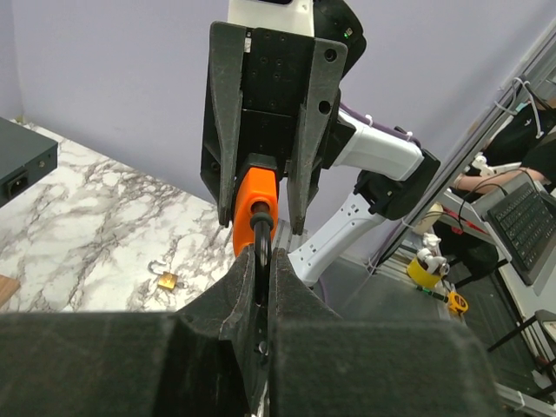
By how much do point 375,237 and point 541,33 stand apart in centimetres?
54.5

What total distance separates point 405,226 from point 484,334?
179.8 centimetres

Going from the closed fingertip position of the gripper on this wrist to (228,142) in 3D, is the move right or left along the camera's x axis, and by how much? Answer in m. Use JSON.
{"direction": "left", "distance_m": 0.023}

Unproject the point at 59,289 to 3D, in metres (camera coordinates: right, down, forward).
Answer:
(-0.397, 0.138, 0.606)

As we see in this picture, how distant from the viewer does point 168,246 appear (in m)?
0.766

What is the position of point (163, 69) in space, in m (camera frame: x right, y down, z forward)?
(-0.267, -0.329, 0.774)

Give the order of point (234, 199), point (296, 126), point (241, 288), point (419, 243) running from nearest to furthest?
point (241, 288) → point (234, 199) → point (296, 126) → point (419, 243)

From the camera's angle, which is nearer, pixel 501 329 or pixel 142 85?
pixel 142 85

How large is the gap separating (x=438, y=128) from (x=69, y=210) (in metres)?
0.825

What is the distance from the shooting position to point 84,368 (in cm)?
3.1

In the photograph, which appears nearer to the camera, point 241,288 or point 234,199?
point 241,288

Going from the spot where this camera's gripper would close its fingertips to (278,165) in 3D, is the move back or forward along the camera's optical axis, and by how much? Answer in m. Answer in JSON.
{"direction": "forward", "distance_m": 0.098}

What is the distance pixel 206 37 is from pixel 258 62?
1.925 ft

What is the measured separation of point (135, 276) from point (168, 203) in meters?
0.237

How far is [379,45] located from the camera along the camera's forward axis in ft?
2.177

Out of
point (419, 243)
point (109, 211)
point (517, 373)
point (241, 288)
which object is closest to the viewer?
point (241, 288)

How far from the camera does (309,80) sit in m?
0.210

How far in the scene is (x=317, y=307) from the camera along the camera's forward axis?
3.24 inches

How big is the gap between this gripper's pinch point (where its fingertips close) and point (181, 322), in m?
0.108

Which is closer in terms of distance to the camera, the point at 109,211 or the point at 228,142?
the point at 228,142

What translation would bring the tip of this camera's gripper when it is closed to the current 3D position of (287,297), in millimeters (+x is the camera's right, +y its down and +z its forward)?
(8, 4, -59)

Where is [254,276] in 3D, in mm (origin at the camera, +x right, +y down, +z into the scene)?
(-8, 20, 107)

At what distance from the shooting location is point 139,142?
0.901m

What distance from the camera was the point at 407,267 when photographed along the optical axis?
1.036m

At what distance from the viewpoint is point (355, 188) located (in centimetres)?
57.8

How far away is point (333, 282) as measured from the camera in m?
0.879

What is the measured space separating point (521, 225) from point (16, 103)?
121.9 centimetres
